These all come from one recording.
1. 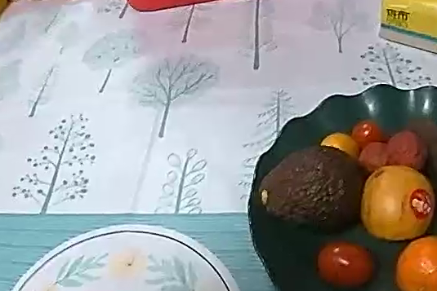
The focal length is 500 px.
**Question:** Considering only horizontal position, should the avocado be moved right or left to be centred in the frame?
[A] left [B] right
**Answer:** A

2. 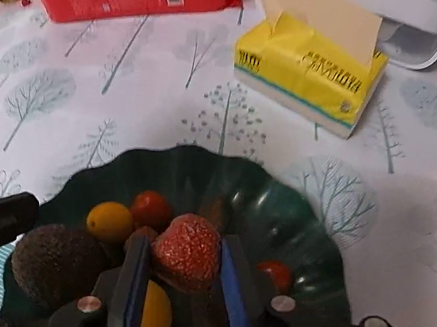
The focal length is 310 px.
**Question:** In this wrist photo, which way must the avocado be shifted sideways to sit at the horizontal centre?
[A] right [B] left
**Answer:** A

